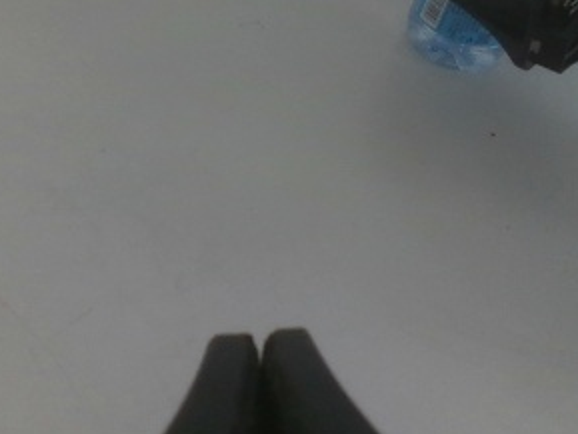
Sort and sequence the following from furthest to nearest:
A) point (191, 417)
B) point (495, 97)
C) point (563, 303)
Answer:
1. point (495, 97)
2. point (563, 303)
3. point (191, 417)

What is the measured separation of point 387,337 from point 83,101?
0.650 ft

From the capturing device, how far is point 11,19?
49.8 cm

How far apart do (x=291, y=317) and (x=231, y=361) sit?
0.300m

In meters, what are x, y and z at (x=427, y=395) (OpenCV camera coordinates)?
(0.059, 0.077, 0.399)

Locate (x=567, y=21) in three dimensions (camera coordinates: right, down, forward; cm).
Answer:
(14.1, -10.0, 46.3)

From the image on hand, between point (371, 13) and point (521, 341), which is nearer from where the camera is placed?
point (521, 341)

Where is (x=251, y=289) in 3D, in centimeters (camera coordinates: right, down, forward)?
(-1.7, 3.3, 41.6)

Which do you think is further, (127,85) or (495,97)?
(495,97)

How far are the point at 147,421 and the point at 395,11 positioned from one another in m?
0.321

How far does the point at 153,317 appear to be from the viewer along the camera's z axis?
0.396 meters

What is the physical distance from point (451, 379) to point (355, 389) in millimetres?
45

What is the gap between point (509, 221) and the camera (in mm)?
475

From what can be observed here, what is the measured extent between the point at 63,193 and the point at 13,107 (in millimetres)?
63

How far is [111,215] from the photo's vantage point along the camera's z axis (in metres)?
0.426

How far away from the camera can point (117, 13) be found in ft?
1.698

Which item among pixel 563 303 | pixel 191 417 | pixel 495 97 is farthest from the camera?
pixel 495 97

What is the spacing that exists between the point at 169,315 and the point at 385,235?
0.119 meters

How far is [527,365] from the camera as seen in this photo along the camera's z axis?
42.0 centimetres

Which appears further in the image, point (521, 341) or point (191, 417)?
point (521, 341)

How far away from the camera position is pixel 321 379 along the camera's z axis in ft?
0.329

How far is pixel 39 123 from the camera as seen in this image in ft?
1.487

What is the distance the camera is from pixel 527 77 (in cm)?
55.4
